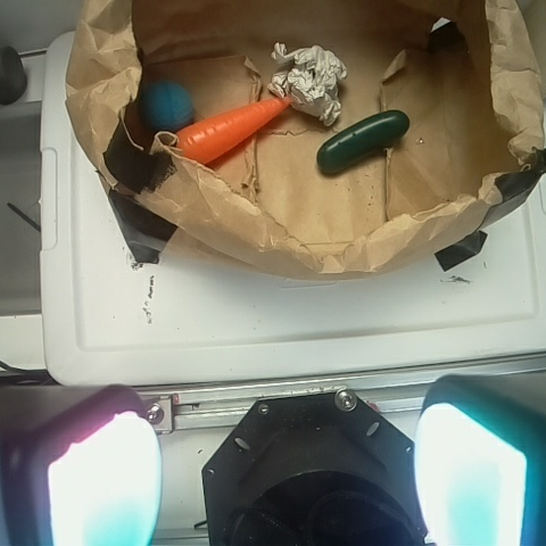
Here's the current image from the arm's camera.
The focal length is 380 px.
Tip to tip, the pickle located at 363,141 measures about 7.2 cm.
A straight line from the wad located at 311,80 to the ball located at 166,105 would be 10.7 cm long.
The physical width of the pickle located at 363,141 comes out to 2.6 cm.
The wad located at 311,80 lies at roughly 26.3 cm from the camera.
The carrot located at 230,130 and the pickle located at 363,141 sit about 9.8 cm from each other.
